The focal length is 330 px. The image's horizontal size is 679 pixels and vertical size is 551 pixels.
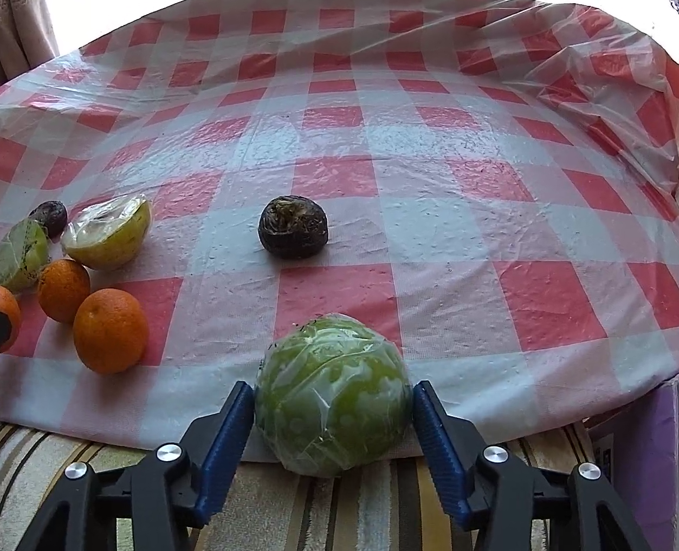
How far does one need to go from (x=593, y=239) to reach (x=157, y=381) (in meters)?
0.271

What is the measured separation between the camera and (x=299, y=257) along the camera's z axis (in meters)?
0.175

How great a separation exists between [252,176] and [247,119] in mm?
122

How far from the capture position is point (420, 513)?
90 millimetres

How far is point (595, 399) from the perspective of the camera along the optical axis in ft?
0.370

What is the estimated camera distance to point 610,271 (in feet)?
0.524

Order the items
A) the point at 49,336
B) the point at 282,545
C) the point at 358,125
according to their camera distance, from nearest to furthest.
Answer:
the point at 282,545 < the point at 49,336 < the point at 358,125

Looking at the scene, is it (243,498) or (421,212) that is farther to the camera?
(421,212)

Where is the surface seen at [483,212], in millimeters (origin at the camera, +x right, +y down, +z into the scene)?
(90, -41, 194)

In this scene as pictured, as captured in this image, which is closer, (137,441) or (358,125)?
(137,441)

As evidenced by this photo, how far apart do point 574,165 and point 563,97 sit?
17.7cm

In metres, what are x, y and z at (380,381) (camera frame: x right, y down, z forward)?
(0.012, 0.032, 0.096)

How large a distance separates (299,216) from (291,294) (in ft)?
0.130

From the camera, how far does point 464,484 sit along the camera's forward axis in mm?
63

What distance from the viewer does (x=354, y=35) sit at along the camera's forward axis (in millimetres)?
427

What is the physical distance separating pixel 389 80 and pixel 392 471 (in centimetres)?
43.0

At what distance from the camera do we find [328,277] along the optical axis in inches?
6.51

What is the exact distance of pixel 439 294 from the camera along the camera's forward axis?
0.507 ft

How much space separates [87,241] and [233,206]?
0.098 metres

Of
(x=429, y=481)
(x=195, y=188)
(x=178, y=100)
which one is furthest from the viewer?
(x=178, y=100)

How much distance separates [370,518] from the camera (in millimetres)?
89

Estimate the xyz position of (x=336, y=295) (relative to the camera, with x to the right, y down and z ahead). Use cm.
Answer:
(-0.1, 0.9, 15.8)
